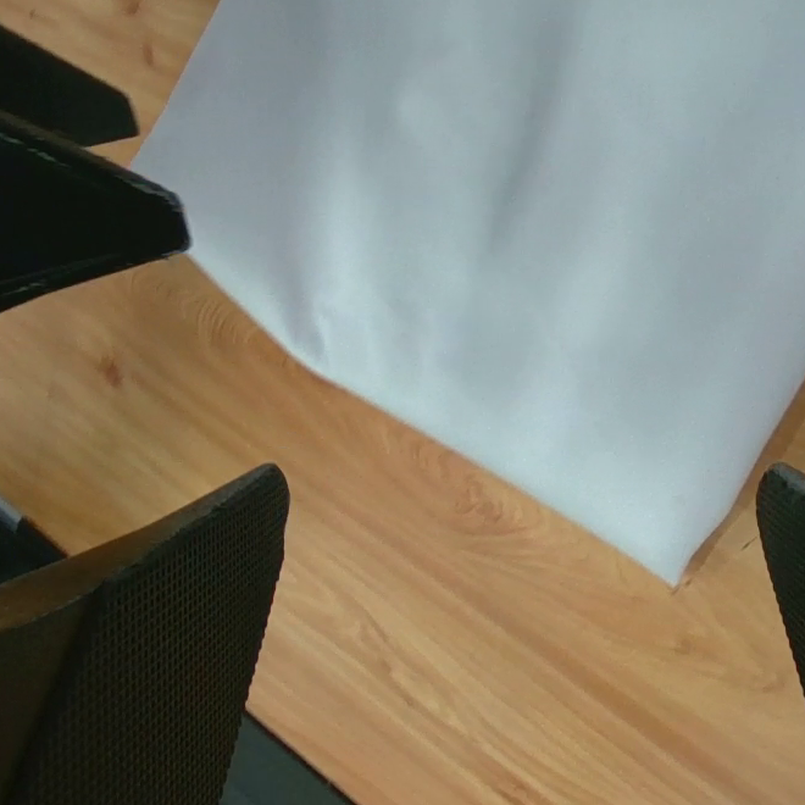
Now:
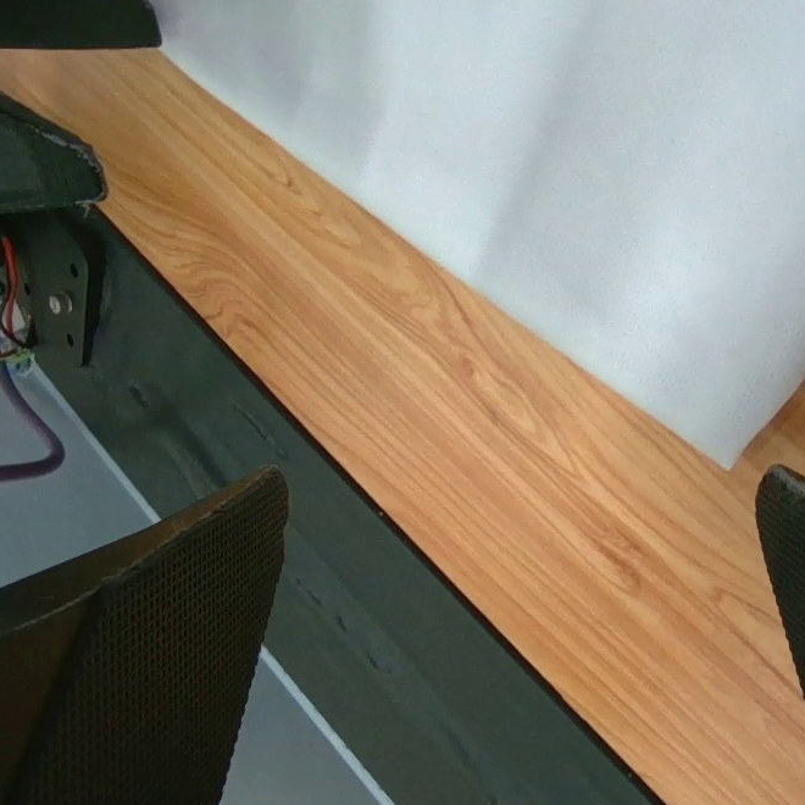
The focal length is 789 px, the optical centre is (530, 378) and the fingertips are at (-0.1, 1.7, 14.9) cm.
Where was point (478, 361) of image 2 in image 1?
[393, 662]
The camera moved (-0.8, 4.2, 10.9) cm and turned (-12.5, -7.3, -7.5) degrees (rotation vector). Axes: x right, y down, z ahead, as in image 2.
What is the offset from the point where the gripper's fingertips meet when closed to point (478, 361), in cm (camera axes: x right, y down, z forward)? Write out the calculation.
Same point in image 1: (393, 662)
Lens distortion: small
Corrected for the turn = (393, 662) rotated by (12.5, 7.3, 7.5) degrees = (477, 464)
Shift in y = 464 − 361 = 103 px
Pixels from centre = 464 − 378 = 86 px
Depth = (focal length × move down − pixels from centre × move ahead) / shift = (789 × 4.2 − 86 × 10.9) / 103 = (3313.8 − 937.4) / 103 = 2376.4 / 103 = 23.1 cm
Right of the camera = (x − centre x) × depth / focal length = (478 − 530) × 23.1 / 789 = -1.5 cm
Down from the camera = (y − centre y) × depth / focal length = (361 − 378) × 23.1 / 789 = -0.5 cm
Offset = (right, down, depth) − fingertips = (-1.5, -0.5, 23.1) − (-0.1, 1.7, 14.9) = (-1.4, -2.2, 8.2) cm
Between the fingers? no
